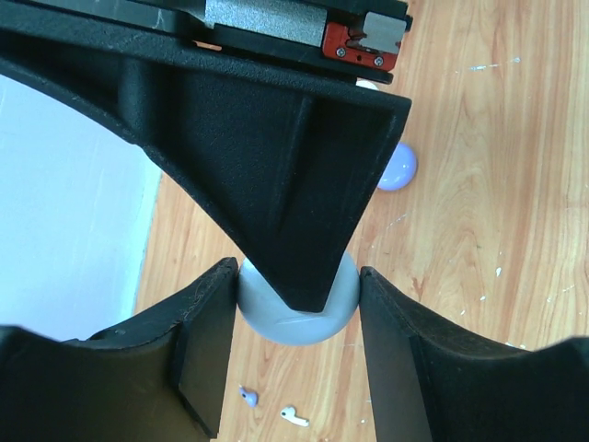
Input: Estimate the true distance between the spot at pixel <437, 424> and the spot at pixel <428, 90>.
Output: It's about 0.362 metres.
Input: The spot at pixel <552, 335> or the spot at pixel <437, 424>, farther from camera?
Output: The spot at pixel <552, 335> sits farther back.
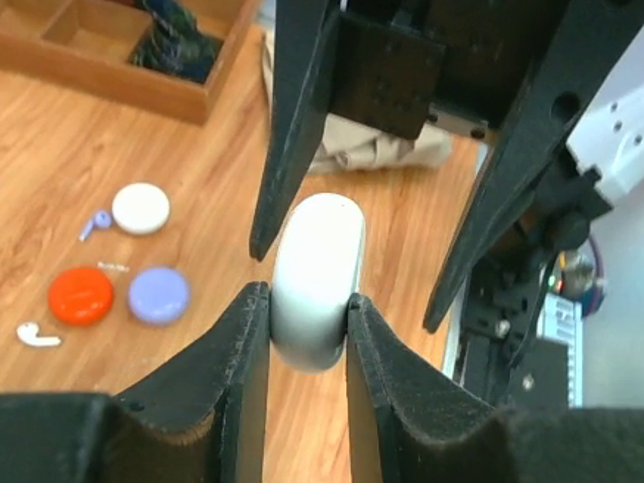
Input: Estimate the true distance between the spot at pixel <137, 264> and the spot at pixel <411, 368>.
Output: It's about 0.435 metres.
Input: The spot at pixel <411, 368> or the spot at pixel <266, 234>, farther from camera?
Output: The spot at pixel <266, 234> sits farther back.
